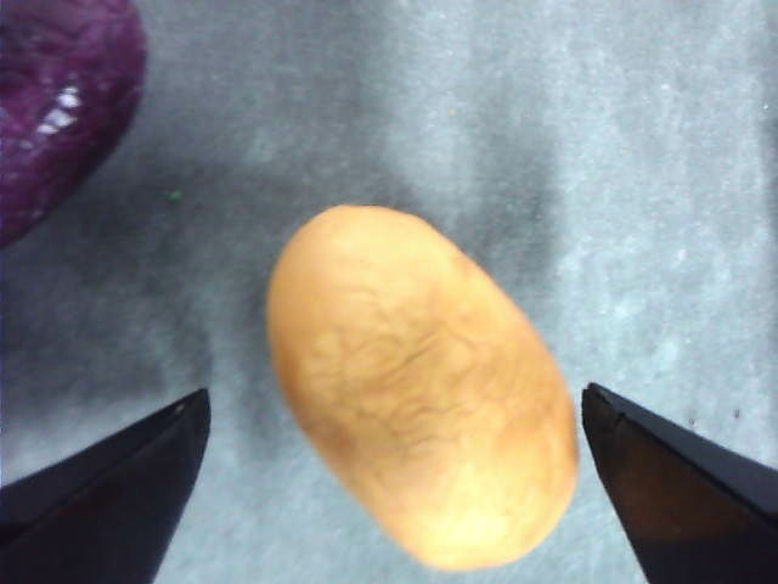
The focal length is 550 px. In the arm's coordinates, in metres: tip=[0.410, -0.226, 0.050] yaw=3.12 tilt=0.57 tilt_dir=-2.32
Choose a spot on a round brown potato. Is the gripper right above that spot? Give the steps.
Round brown potato: pixel (419, 382)
Going straight down, the gripper lands at: (397, 404)
Gap right in the picture ≈ -0.005 m (measured in the arm's xy plane; from this camera angle, the point appears right of the landing spot)
Gap up in the picture ≈ 0.008 m
Picture right, in the arm's axes = (cos(yaw), sin(yaw)) = (cos(3.12), sin(3.12)) = (-1.000, 0.022)
Picture up, in the arm's axes = (-sin(yaw), cos(yaw)) = (-0.022, -1.000)
Move = gap right · picture right + gap up · picture up = -0.005 · (-1.000, 0.022) + 0.008 · (-0.022, -1.000) = (0.005, -0.008) m
New position = tip + move = (0.410, -0.226) + (0.005, -0.008) = (0.415, -0.234) m
Length of the move = √(0.005² + (-0.008)²) = 0.009 m
Lined up (within 0.02 m)? 0.009 < 0.02, so yes
